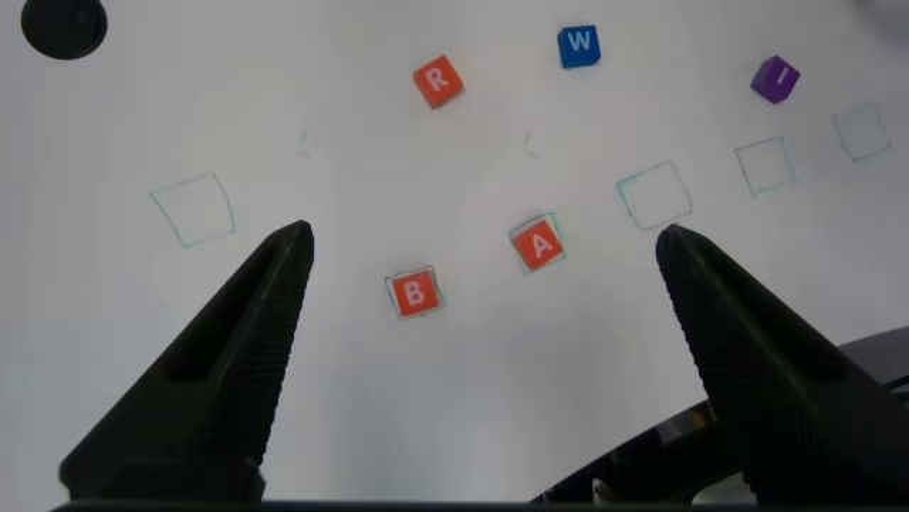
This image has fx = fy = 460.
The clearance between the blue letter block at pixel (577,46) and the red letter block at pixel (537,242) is 12.7 centimeters.
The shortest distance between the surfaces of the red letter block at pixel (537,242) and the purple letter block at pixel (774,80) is 22.7 centimeters.
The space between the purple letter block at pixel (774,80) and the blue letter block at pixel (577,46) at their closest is 15.3 centimeters.
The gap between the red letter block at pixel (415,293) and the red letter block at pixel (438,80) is 12.8 centimeters.
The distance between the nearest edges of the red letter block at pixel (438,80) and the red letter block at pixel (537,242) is 11.7 centimeters.
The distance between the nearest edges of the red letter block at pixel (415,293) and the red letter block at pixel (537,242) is 6.9 centimeters.
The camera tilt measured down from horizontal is 81 deg.
